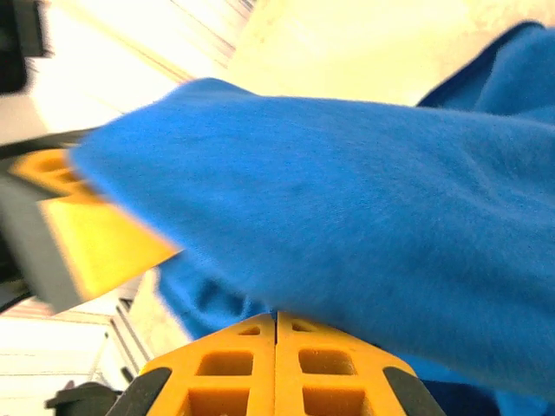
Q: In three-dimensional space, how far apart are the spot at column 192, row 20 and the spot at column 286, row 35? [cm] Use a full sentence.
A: The actual distance between the spot at column 192, row 20 and the spot at column 286, row 35 is close to 24.1 cm.
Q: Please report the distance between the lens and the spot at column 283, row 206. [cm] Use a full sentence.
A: The picture puts the spot at column 283, row 206 at a depth of 8.7 cm.
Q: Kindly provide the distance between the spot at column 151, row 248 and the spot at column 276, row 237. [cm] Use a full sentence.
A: The actual distance between the spot at column 151, row 248 and the spot at column 276, row 237 is close to 4.7 cm.
